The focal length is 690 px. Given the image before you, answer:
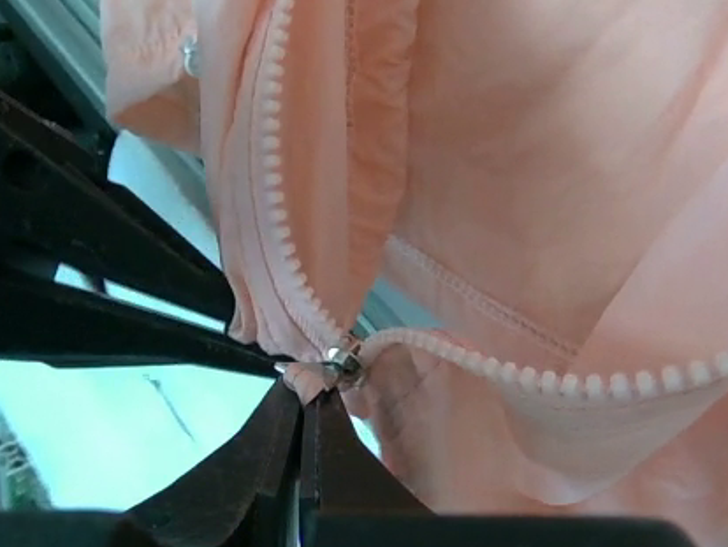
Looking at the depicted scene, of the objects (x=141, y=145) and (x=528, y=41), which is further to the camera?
(x=141, y=145)

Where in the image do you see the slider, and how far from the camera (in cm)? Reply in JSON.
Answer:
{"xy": [343, 357], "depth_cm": 14.7}

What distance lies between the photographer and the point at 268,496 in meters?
0.080

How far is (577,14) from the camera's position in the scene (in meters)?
0.161

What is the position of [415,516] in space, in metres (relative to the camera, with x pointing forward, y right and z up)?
(0.034, 0.003, -0.012)

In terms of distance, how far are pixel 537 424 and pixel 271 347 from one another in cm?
6.1

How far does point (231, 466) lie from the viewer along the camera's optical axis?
91mm

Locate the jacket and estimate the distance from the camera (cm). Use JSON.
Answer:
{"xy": [582, 113], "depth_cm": 16.7}

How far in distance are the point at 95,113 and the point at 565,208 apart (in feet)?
0.871

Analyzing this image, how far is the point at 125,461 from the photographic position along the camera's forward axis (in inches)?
19.16

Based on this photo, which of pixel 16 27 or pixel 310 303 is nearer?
pixel 310 303

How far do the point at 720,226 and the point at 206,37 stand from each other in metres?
0.106

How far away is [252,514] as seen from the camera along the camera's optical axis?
2.89 inches

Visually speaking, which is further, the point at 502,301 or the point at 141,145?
the point at 141,145

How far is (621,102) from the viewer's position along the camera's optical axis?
0.160 meters

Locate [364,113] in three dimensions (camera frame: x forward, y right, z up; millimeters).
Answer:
(179, 0, 41)

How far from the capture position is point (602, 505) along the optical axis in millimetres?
179

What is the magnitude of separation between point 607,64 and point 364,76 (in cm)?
5.7

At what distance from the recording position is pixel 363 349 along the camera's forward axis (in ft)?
0.489
